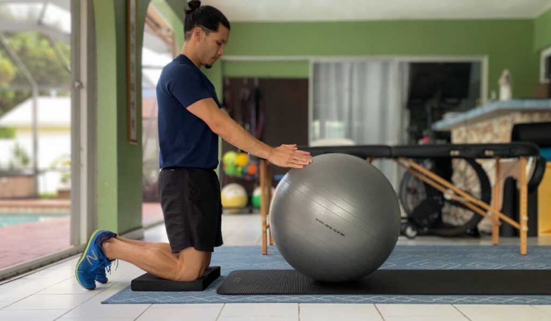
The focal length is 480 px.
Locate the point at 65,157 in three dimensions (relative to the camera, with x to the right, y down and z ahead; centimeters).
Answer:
(-475, -6, 1091)

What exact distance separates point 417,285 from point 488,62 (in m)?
6.65

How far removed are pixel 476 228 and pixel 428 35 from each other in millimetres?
4542

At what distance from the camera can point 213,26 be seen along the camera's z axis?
232 cm

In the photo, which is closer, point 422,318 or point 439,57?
point 422,318

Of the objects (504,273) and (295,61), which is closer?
(504,273)

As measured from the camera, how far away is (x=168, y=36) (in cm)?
676

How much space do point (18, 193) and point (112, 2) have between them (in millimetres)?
8077

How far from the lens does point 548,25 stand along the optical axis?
7.41 m

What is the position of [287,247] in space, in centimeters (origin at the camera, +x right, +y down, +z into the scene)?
(5, 40, 221)

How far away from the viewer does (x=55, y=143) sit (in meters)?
11.5

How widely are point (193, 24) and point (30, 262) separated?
185cm

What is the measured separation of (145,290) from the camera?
7.73 ft

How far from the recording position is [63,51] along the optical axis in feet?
34.8

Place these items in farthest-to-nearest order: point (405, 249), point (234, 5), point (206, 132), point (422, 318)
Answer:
1. point (234, 5)
2. point (405, 249)
3. point (206, 132)
4. point (422, 318)

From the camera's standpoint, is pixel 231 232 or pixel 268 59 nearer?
pixel 231 232

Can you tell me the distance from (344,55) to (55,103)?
295 inches

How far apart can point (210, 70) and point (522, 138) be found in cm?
499

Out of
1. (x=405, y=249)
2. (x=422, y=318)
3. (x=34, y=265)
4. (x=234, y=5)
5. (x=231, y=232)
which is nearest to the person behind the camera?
(x=422, y=318)

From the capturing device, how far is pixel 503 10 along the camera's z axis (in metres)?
7.57

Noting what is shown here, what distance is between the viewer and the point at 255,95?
26.4 feet

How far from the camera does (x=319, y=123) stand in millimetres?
8289

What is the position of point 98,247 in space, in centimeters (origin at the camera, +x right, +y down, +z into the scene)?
(-86, 42, 234)
